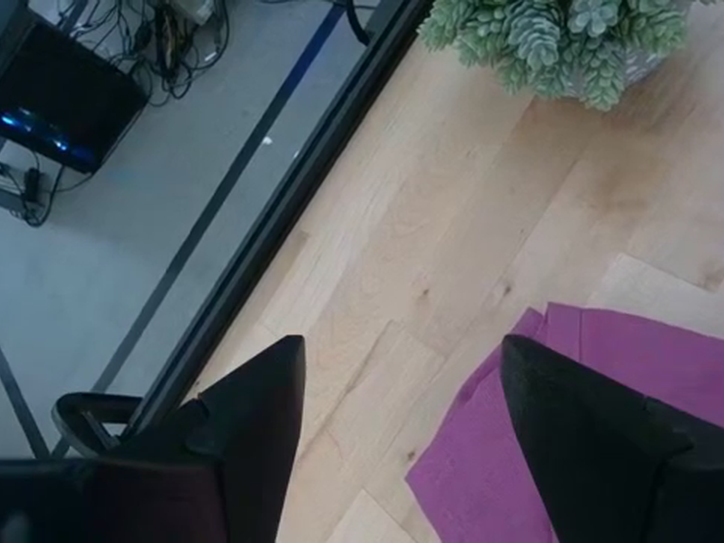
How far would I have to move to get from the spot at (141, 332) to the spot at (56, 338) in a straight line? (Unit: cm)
56.8
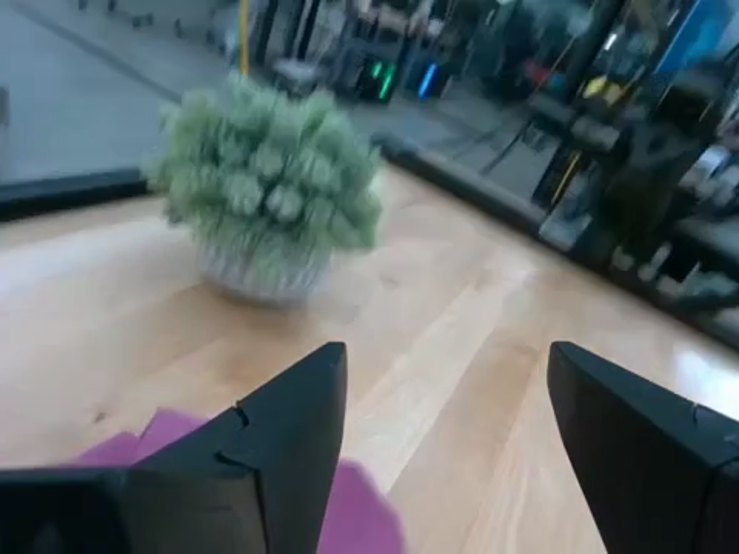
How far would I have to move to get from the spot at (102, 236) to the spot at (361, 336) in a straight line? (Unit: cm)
19.9
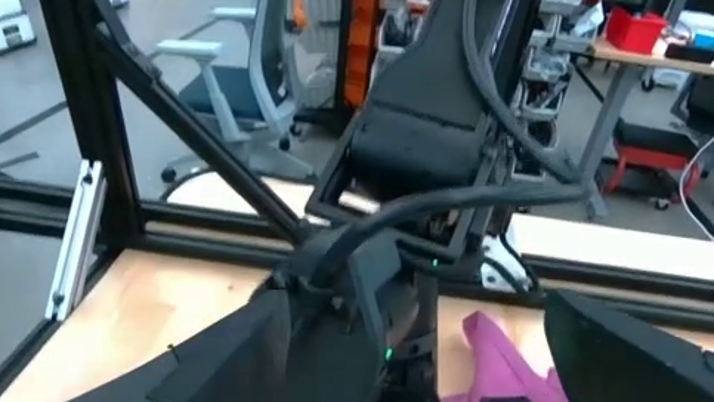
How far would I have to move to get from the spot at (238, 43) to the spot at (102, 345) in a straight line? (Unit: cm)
245.4
